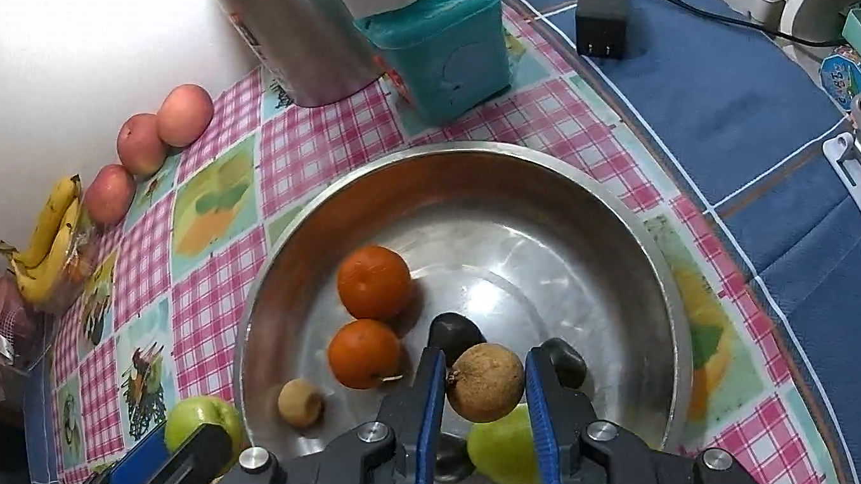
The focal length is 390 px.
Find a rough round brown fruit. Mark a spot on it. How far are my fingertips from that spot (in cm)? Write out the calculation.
Where the fingertips would meet: pixel (484, 366), depth ≈ 12.9 cm
Rough round brown fruit: pixel (487, 374), depth ≈ 10.9 cm
Ahead = object depth − fingertip depth = 10.9 − 12.9 = -2.0 cm
Right of the fingertips ≈ 0.1 cm
Down from the fingertips ≈ -0.3 cm
Total distance = √(ahead² + right² + down²) = √((-2.0)² + 0.1² + (-0.3)²) = 2.0 cm
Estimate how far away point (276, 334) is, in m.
0.206
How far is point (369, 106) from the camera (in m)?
0.286
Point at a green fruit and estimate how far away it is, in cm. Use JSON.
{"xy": [501, 448], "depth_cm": 14.3}
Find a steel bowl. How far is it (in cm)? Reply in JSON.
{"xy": [508, 239], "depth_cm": 21.4}
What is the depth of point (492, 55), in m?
0.228
